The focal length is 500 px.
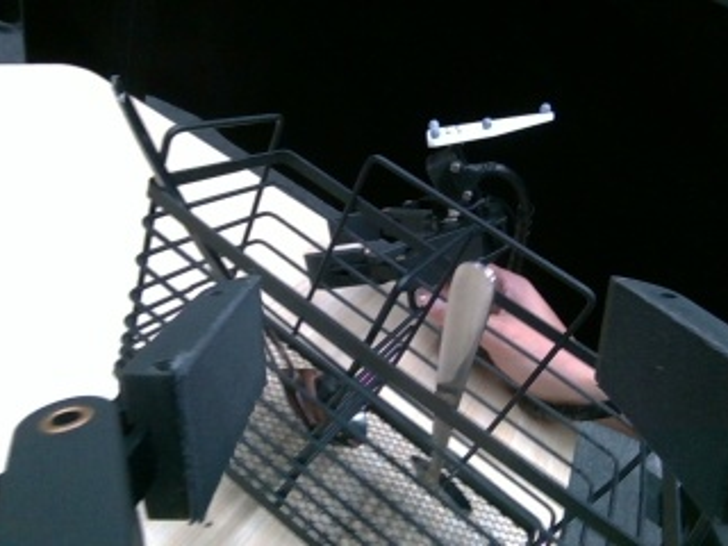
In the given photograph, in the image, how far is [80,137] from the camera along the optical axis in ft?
1.408

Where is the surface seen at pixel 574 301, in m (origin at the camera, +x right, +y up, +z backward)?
(0.529, -0.071, -1.212)

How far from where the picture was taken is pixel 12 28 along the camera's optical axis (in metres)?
2.173

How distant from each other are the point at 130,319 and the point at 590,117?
3.533ft

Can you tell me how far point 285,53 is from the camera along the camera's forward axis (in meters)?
1.380

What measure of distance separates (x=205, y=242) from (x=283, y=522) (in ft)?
0.405

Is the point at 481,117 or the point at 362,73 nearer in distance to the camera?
the point at 481,117

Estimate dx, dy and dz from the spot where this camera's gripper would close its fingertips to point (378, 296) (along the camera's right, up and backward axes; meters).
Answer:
(-0.004, -0.011, -0.267)

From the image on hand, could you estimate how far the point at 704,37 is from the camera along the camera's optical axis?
2.889 ft

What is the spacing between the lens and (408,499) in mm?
266

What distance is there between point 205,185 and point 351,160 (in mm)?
1017

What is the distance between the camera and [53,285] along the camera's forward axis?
29.4 cm

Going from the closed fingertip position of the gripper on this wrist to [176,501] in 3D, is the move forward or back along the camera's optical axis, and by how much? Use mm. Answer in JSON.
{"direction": "back", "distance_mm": 42}

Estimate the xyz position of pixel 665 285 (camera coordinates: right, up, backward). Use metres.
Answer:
(0.693, -0.029, -1.095)

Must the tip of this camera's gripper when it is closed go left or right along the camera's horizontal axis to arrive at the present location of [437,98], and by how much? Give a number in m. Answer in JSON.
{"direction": "right", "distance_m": 0.168}

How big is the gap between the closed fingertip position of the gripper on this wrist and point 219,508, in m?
0.169

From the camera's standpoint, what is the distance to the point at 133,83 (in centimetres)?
151.8

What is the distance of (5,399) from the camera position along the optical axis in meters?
0.233

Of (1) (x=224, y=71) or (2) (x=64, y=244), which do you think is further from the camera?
(1) (x=224, y=71)

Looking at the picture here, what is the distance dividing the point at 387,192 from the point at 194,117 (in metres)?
0.735

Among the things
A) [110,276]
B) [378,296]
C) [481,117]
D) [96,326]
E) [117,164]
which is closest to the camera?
[96,326]

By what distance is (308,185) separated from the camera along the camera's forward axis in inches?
61.24

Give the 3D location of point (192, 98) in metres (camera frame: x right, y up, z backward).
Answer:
(-0.553, 0.564, -1.624)

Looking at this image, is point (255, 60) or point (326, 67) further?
point (255, 60)

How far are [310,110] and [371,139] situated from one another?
21.0 centimetres

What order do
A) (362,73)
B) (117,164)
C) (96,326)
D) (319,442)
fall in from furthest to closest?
(362,73) → (117,164) → (96,326) → (319,442)

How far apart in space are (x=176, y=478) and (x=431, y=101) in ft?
4.110
